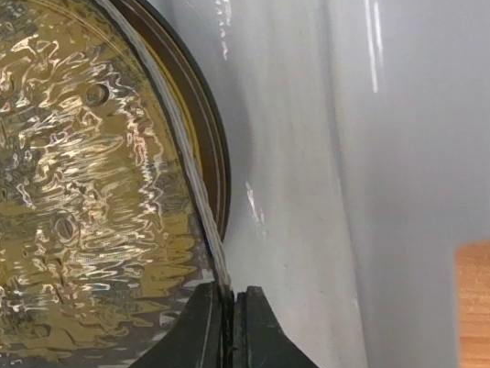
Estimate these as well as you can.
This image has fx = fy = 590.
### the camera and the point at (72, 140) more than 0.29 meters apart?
No.

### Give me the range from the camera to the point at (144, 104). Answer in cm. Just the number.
17.6

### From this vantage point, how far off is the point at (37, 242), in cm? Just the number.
19.4

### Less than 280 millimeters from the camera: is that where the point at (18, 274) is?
Yes.

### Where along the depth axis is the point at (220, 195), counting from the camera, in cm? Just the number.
19.4

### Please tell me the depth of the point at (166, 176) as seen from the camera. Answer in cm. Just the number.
18.2

